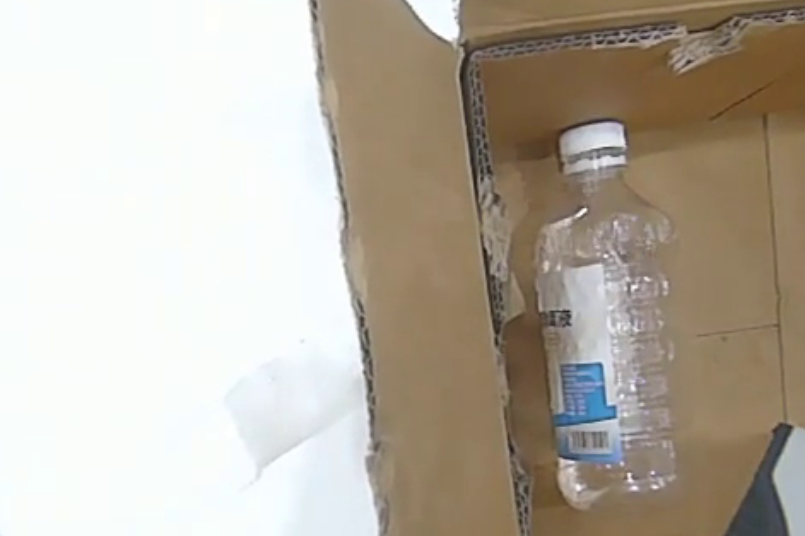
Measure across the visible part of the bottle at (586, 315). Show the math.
Physical span ≈ 5.7 cm
Opposite edges: (540, 316), (665, 314)
Span in the image = √((665 - 540)² + (316 - 314)²) = 125 px
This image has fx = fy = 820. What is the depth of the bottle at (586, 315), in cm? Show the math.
Depth = focal length · physical span / span in the image = 820 · 5.7 / 125 = 37.4 cm
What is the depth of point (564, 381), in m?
0.383
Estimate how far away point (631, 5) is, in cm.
25.9
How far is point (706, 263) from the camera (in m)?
0.430
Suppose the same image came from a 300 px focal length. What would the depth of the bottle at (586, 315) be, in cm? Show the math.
Depth = focal length · physical span / span in the image = 300 · 5.7 / 125 = 13.7 cm
